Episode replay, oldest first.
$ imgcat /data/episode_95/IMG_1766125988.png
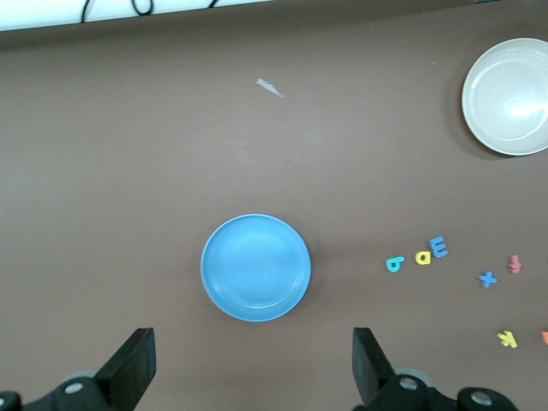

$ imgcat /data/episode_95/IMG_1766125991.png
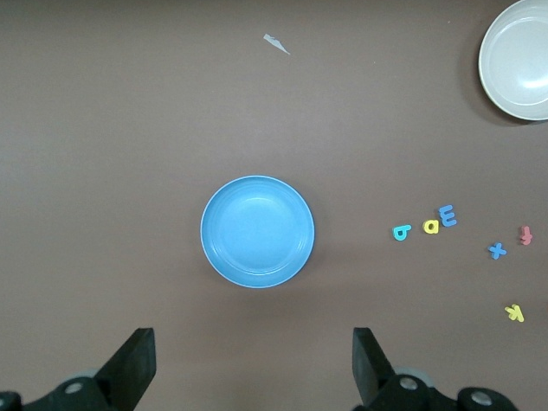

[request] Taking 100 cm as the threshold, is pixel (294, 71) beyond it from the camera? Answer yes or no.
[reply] no
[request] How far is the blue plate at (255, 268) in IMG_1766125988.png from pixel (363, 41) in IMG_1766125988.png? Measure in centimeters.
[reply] about 46 cm
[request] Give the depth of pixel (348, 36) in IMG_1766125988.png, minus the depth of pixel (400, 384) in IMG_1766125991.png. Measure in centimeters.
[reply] 50 cm
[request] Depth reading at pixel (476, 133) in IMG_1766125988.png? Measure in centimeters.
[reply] about 58 cm
